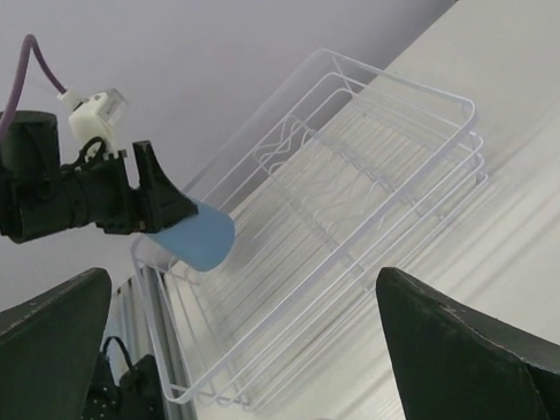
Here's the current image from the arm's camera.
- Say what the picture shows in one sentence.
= A black robotic gripper is at a blue cup-like object next to a white wire rack on a pale surface.
- Need to know how much deeper the spot at pixel (183, 46) is than the spot at pixel (221, 411). Use millimeters.
= 128
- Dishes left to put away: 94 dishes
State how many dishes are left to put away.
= 94 dishes
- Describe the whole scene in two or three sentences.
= A white wire rack sits on a pale surface, seen at a tilted angle with a grey background behind it. On the left, a black robotic gripper with a purple cable is at a blue cup-like object by the end of the rack. Two dark gripper fingers show at the lower edges of the view.
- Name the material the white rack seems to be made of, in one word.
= Metal
